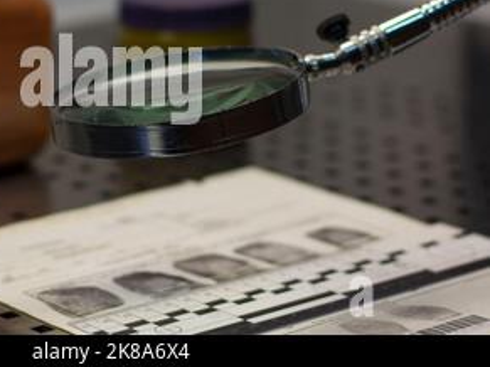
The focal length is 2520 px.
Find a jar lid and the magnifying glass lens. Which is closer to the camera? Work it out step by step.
Jar lid: pixel (184, 7), depth ≈ 125.6 cm
Magnifying glass lens: pixel (181, 105), depth ≈ 97.5 cm
Compare the depths: 97.5 < 125.6
Closer to the camera: magnifying glass lens
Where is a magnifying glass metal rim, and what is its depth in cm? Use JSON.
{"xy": [204, 128], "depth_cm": 94.8}
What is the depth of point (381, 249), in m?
1.069
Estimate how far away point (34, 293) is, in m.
1.025
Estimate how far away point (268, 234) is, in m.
1.092
